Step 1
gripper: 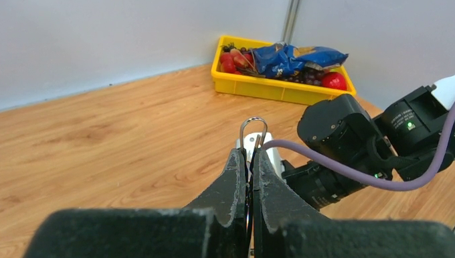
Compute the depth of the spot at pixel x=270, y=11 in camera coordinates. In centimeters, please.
It's roughly 93.7 cm from the lens.

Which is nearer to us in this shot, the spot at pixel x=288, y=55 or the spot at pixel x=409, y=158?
The nearer one is the spot at pixel x=409, y=158.

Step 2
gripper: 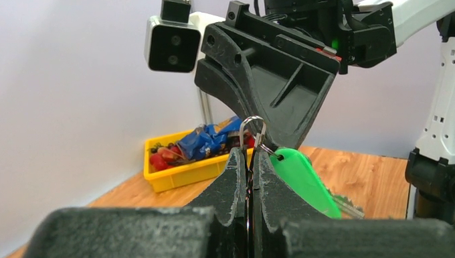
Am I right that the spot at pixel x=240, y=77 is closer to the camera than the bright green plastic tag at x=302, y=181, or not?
No

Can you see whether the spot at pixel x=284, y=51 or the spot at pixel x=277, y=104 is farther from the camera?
Farther: the spot at pixel x=284, y=51

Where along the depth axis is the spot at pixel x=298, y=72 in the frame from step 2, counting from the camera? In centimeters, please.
19.2 cm, roughly.

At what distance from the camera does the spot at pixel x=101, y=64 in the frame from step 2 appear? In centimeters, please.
The depth is 79.9 cm.

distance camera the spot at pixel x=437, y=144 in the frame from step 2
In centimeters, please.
43.6 cm, roughly.

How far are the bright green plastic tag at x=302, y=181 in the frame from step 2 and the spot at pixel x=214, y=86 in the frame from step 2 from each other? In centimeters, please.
About 11.3 cm.

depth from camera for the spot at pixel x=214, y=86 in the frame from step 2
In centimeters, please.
Estimated at 22.5 cm.

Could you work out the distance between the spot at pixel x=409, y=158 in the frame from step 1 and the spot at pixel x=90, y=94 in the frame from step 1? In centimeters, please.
I'd say 65.5 cm.

